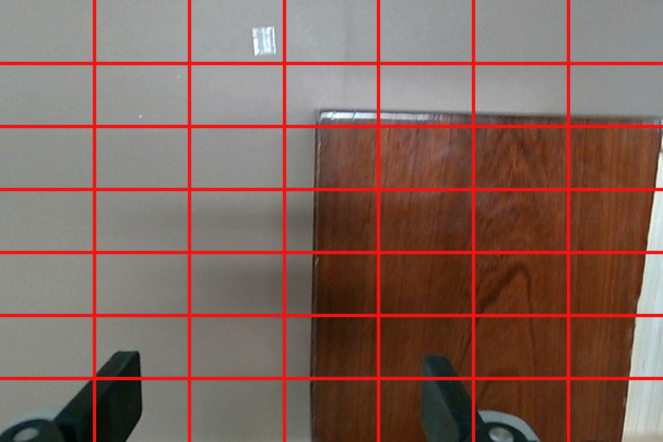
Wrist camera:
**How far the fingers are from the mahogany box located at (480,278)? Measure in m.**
0.244 m in a straight line.

